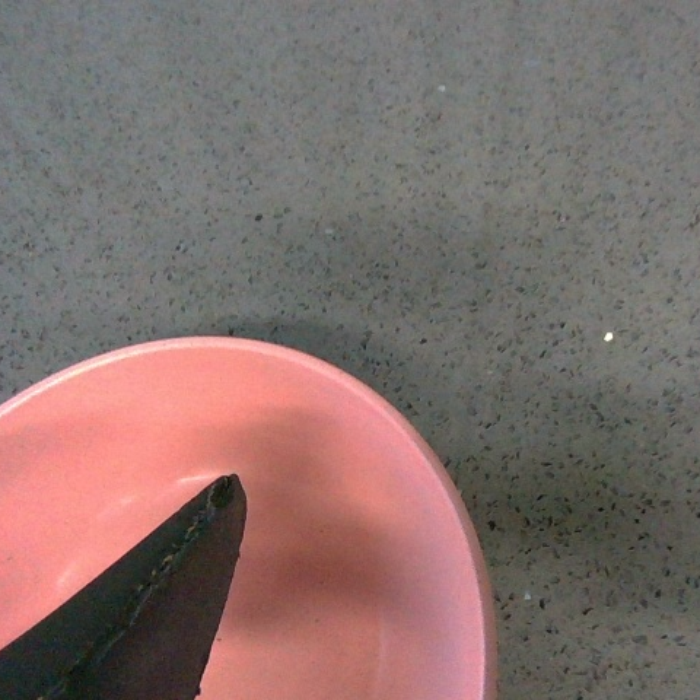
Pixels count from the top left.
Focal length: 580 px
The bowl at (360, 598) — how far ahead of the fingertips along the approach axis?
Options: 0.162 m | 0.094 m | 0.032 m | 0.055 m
0.032 m
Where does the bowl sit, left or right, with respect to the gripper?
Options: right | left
left
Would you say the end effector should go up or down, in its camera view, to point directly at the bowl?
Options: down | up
down
